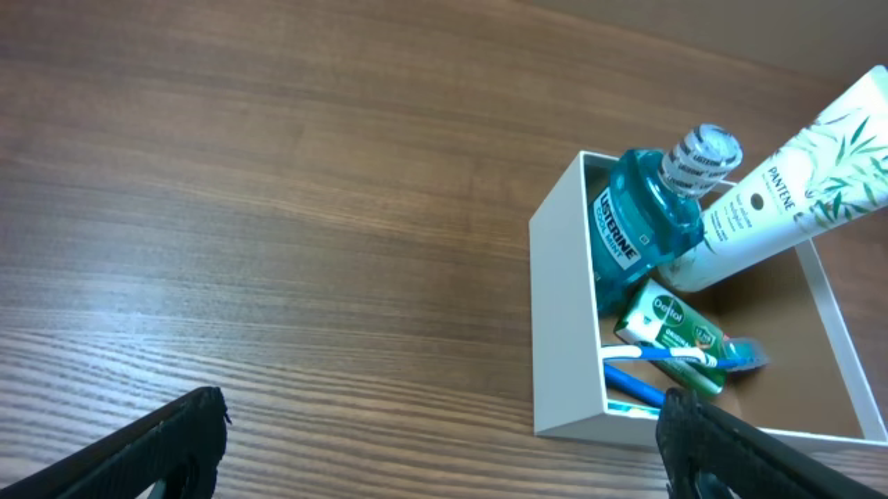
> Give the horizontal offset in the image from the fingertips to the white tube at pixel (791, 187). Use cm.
22.0 centimeters right
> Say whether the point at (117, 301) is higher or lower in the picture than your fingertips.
Higher
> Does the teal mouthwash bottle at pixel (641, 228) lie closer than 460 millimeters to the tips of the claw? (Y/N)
Y
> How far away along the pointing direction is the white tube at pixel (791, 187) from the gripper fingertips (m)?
0.201 meters
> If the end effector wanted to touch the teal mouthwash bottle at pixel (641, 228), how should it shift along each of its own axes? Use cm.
12.7 centimeters right, 4.2 centimeters down, 19.5 centimeters forward
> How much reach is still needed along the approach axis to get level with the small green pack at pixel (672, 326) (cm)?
22.6 centimeters
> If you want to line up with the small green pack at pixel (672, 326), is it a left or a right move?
Right
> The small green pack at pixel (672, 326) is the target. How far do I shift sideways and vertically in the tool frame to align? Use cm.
18.3 centimeters right, 14.0 centimeters down
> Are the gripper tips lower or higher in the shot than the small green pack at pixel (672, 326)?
Lower
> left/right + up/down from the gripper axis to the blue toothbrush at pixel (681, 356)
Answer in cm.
18.1 centimeters right, 15.0 centimeters down
